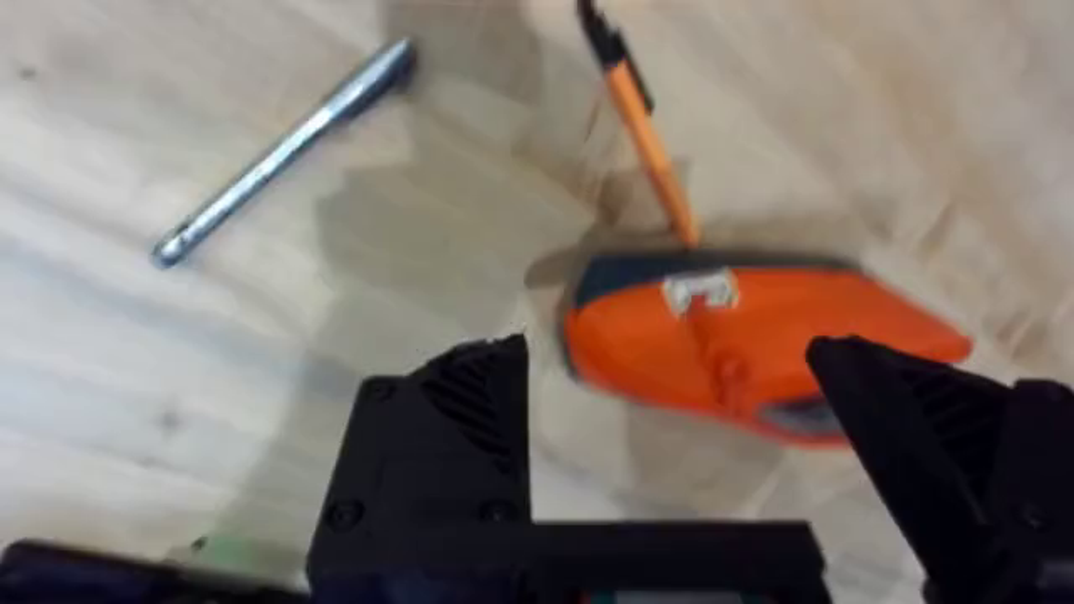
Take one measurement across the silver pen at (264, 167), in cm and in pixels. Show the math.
Physical size ≈ 14.4 cm
Edge pixels: (153, 257), (415, 47)
Size in pixels = sqrt((415 - 153)^2 + (257 - 47)^2) = 336 px
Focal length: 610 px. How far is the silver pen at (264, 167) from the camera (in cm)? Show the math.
Depth = focal length * physical size / size in pixels = 610 * 14.4 / 336 = 26.1 cm
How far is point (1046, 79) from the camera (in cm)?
38.5
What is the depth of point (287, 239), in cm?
28.4
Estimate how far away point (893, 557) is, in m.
0.591
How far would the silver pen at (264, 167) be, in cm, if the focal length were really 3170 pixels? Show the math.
Depth = focal length * physical size / size in pixels = 3170 * 14.4 / 336 = 135.9 cm
